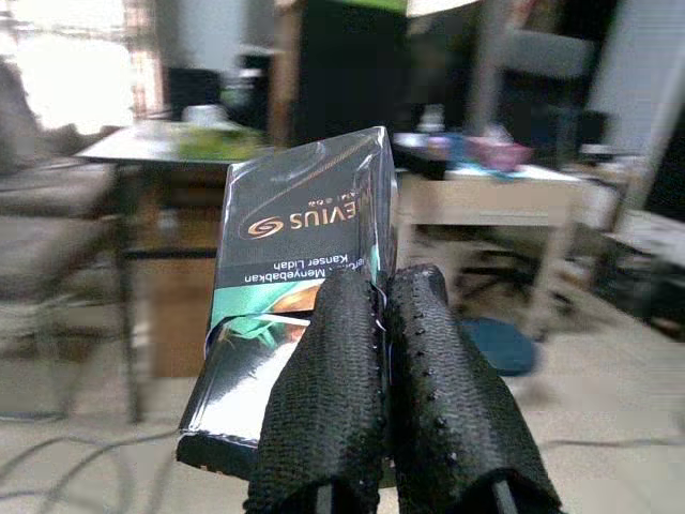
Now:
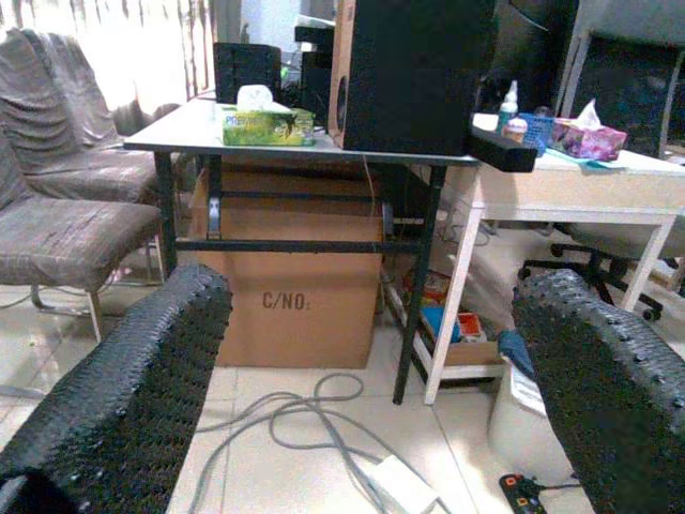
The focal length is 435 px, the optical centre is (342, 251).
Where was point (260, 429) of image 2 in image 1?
hidden
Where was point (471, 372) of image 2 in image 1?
hidden
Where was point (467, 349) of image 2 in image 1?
hidden
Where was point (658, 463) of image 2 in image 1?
on the gripper
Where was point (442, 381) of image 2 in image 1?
hidden
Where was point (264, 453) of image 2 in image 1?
hidden
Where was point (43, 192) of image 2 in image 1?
out of view
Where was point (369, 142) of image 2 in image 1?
hidden
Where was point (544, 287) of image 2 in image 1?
on the gripper
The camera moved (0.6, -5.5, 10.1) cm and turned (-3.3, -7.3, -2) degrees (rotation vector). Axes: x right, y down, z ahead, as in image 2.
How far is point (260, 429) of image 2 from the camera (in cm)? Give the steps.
Match in image 1: hidden, so can't triangulate
Depth ≈ 106.4 cm
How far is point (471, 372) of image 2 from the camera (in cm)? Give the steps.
Match in image 1: hidden, so can't triangulate
Depth ≈ 116.1 cm
